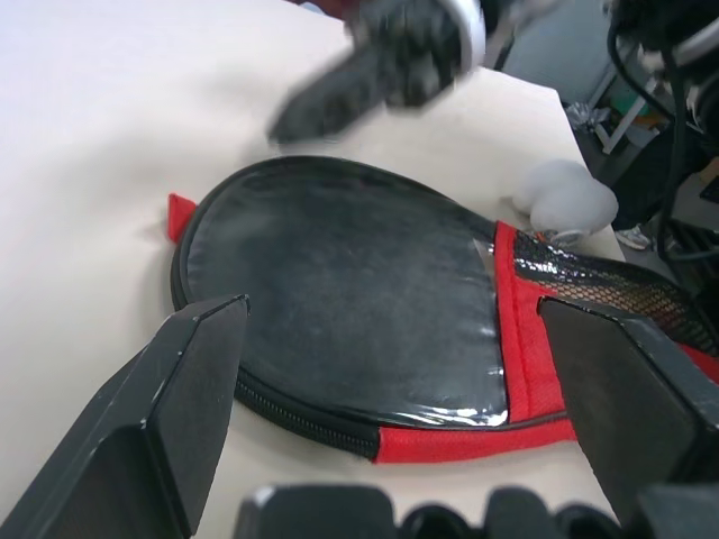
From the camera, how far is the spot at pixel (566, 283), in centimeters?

Roughly 27.5 centimeters from the viewpoint.

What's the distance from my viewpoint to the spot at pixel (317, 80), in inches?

The spot at pixel (317, 80) sits about 8.7 inches away.

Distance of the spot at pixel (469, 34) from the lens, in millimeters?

About 211 millimeters from the camera.

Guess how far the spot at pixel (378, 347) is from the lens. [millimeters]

It's roughly 207 millimeters from the lens.

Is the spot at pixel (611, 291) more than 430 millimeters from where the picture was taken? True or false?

false

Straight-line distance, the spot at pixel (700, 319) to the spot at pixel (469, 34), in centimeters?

Roughly 22.1 centimeters in a straight line.

